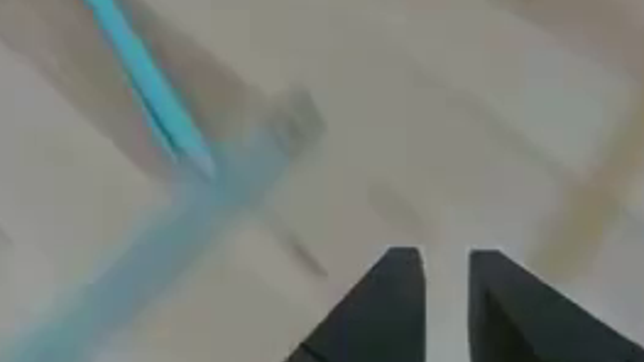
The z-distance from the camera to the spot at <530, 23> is 11.3 inches.
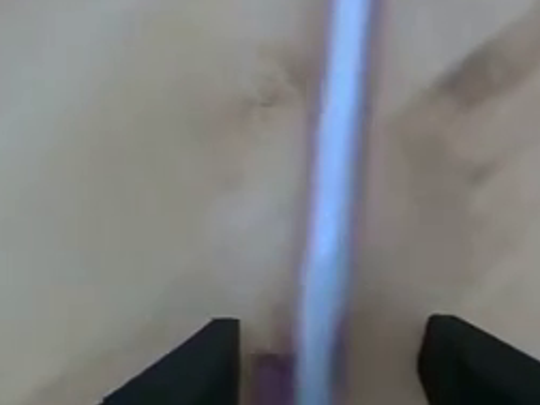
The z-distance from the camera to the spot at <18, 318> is 3.6 inches.
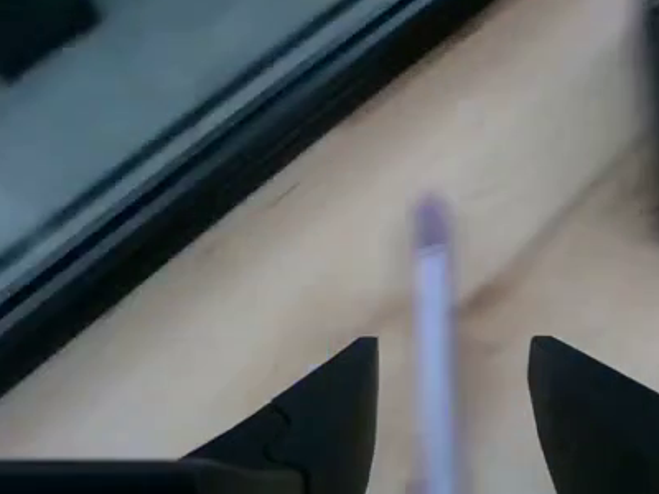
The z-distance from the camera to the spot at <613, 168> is 6.3 inches.
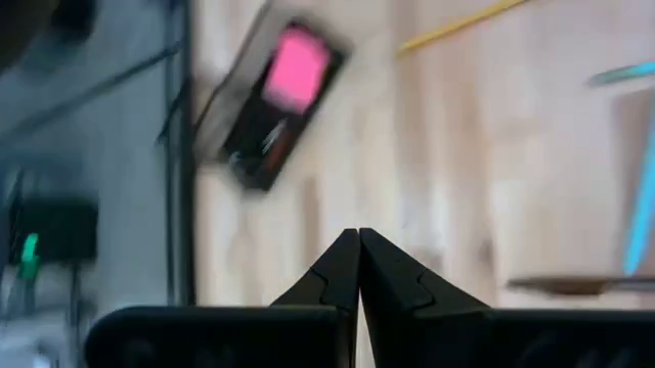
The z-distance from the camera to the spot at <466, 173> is 11.7 inches.
